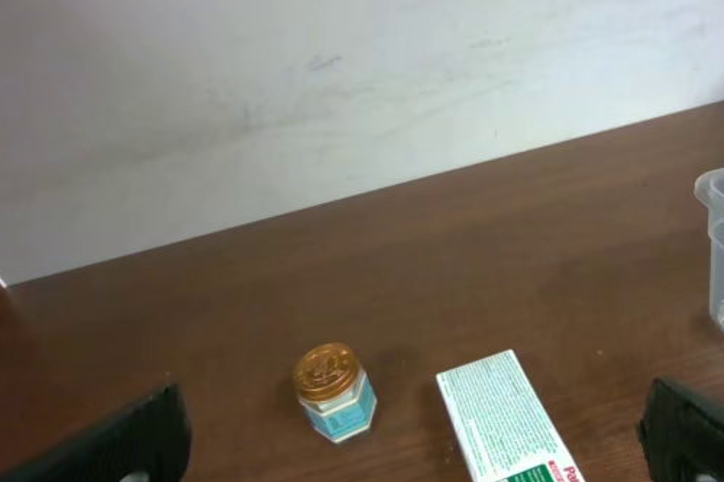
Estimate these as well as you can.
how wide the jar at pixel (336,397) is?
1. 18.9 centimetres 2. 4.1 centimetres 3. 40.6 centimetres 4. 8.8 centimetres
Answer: 2
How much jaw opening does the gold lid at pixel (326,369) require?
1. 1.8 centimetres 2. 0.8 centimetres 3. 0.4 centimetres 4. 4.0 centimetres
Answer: 4
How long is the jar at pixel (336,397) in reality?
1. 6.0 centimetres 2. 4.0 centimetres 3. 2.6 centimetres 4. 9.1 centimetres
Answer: 1
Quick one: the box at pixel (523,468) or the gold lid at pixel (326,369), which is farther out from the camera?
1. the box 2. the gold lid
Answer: 2
